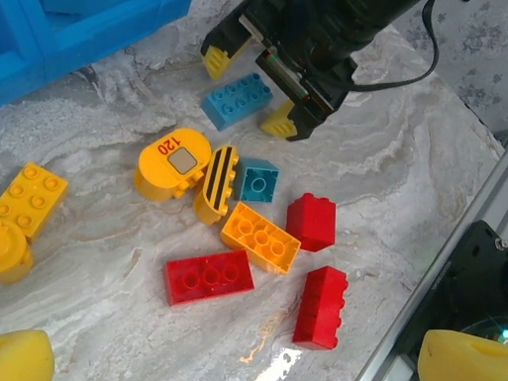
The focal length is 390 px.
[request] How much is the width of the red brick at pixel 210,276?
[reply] about 3.2 centimetres
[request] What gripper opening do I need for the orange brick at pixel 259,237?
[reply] about 3.4 centimetres
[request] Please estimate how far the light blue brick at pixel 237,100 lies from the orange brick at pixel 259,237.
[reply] about 13.0 centimetres
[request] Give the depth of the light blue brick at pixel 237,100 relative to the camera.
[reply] about 35.7 centimetres
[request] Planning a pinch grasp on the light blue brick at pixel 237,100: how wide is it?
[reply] about 3.5 centimetres
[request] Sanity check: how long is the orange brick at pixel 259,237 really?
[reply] about 6.5 centimetres
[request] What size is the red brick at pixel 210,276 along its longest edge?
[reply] about 6.6 centimetres
